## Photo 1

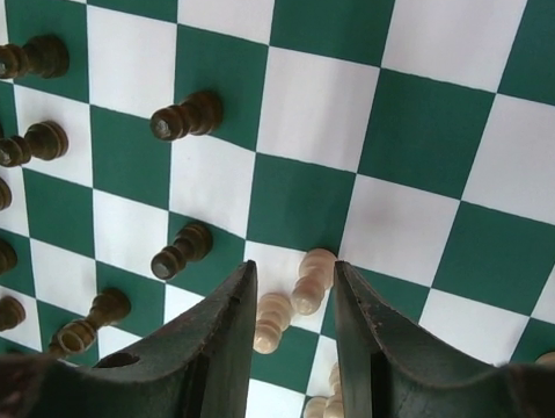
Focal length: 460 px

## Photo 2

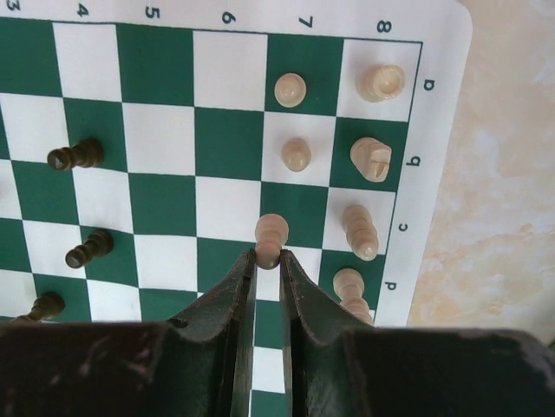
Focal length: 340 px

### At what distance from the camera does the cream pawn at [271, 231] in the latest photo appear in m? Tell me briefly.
Somewhere near 0.151 m.

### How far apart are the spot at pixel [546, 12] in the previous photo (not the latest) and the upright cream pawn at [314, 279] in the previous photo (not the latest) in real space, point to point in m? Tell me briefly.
Somewhere around 0.111 m.

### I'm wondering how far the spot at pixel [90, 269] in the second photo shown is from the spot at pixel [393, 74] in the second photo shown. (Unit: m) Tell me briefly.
~0.205 m

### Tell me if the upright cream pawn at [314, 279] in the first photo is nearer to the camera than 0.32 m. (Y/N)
Y

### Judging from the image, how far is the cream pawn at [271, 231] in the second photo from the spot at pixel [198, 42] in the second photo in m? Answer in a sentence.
It's about 0.101 m.

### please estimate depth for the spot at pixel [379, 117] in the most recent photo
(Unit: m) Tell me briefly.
Maybe 0.171 m.

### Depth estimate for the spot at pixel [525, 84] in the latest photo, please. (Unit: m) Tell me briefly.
Roughly 0.162 m from the viewpoint.

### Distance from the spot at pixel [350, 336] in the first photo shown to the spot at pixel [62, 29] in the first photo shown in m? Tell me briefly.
Just about 0.158 m.

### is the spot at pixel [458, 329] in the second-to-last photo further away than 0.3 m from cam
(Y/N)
N

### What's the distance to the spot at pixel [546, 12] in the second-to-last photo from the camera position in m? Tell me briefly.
About 0.124 m from the camera.

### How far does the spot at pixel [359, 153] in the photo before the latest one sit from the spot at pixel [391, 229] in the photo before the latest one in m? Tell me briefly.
approx 0.030 m

